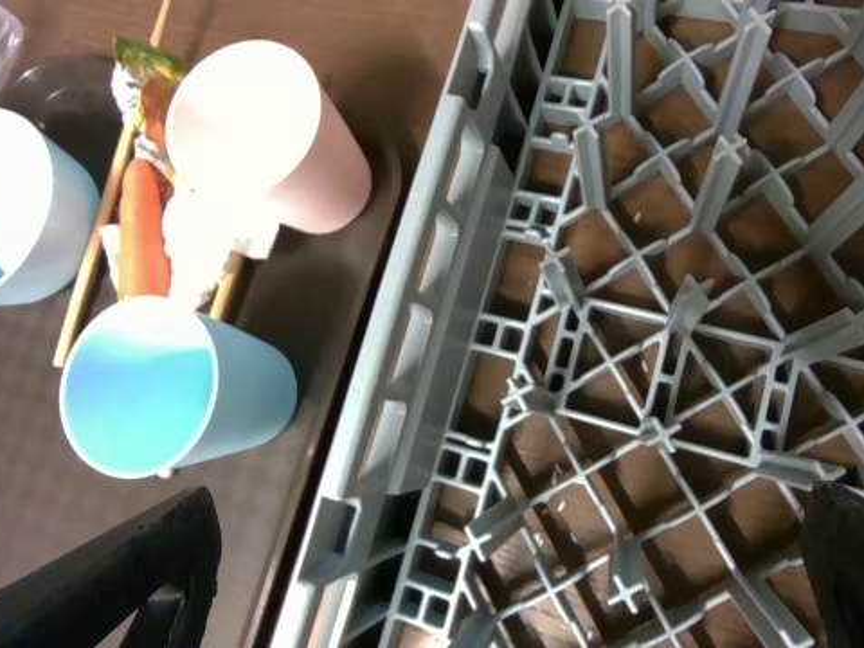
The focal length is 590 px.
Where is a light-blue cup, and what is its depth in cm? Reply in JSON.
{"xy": [179, 387], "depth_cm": 29.5}
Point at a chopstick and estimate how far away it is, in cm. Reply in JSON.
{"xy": [85, 278], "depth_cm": 34.6}
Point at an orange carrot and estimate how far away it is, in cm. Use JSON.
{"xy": [146, 269], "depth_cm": 32.7}
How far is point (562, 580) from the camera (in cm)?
27.3
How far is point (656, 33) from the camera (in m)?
0.305
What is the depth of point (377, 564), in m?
0.258
